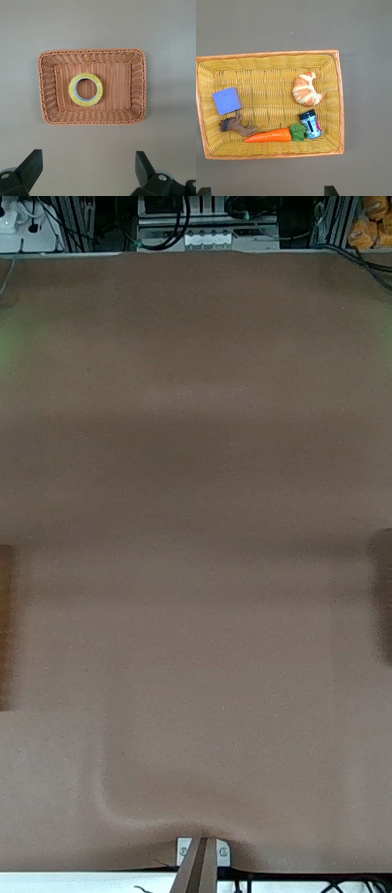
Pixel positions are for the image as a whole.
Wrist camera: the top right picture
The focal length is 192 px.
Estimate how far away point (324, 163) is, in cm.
59.5
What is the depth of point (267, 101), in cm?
57.1
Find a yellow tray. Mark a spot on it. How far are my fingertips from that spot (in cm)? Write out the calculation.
Where the fingertips would meet: pixel (268, 189), depth: about 16.4 cm
Yellow tray: pixel (201, 107), depth: about 50.8 cm
Ahead = object depth - fingertip depth = 50.8 - 16.4 = 34.4 cm
Right of the fingertips: about -20.1 cm
Down from the fingertips: about -9.3 cm
Distance = sqrt(ahead^2 + right^2 + down^2) = sqrt(34.4^2 + (-20.1)^2 + (-9.3)^2) = 40.9 cm
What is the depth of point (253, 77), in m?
0.562
